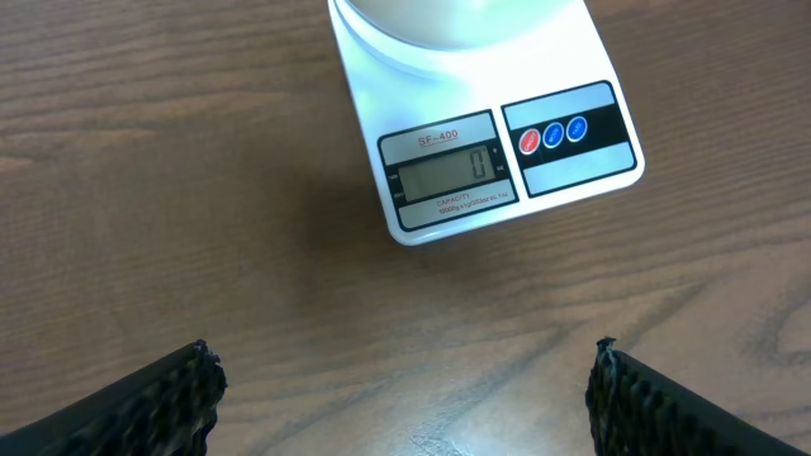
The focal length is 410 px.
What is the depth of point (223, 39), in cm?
26.3
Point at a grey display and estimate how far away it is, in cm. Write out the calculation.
Pixel: (460, 170)
Edges: (402, 184), (490, 161)
Span in pixels = √((490 - 402)² + (184 - 161)²) = 91 px
Real span ≈ 5.1 cm
Depth = focal length × real span / span in pixels = 410 × 5.1 / 91 = 23.0 cm
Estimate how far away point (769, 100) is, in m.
0.258
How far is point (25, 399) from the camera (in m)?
0.214
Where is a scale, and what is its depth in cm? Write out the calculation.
Pixel: (499, 133)
Edges: (361, 126), (609, 57)
Span in pixels = √((609 - 361)² + (126 - 57)²) = 257 px
Real span ≈ 15.0 cm
Depth = focal length × real span / span in pixels = 410 × 15.0 / 257 = 23.9 cm
